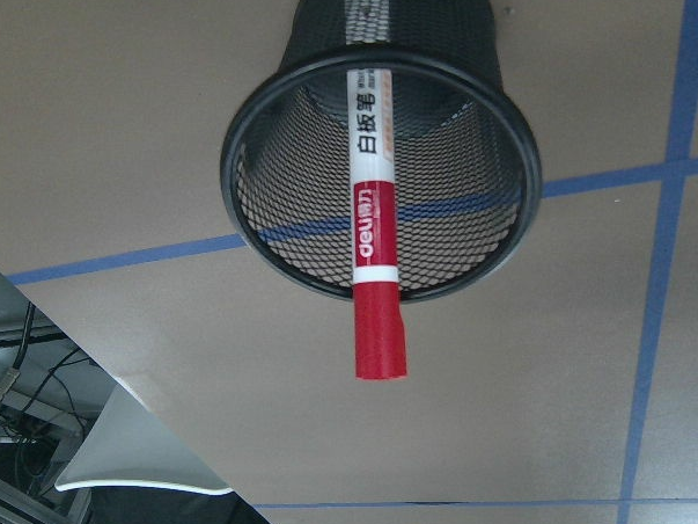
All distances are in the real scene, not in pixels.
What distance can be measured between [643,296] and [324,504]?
450 mm

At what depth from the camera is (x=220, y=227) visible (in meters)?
0.319

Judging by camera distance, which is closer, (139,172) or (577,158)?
(577,158)

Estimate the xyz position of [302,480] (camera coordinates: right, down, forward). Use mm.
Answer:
(-50, 235, 577)

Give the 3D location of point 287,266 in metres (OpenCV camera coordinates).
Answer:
(-0.021, 0.001, 0.183)

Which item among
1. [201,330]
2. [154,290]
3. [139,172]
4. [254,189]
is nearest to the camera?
[254,189]

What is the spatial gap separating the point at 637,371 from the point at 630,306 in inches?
2.84

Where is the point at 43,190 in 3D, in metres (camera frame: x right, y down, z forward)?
(-0.179, -0.042, 0.313)

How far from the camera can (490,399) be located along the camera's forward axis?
0.418 metres

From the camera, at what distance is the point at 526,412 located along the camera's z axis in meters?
0.426

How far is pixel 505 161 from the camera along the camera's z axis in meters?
0.172

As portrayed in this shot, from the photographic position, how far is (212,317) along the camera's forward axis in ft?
1.258

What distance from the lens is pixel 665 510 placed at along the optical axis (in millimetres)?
529

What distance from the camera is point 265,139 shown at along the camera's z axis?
189 millimetres

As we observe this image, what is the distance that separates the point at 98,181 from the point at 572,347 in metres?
0.314

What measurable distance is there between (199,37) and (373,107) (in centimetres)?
11.1

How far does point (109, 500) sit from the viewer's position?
44.50 inches

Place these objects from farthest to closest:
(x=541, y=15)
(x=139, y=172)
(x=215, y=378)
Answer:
1. (x=215, y=378)
2. (x=139, y=172)
3. (x=541, y=15)

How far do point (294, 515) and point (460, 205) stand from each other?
575 mm

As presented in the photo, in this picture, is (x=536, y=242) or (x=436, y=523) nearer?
(x=536, y=242)

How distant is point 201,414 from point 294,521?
26.8cm

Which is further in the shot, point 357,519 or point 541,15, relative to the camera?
point 357,519

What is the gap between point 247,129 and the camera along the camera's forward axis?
0.490 ft
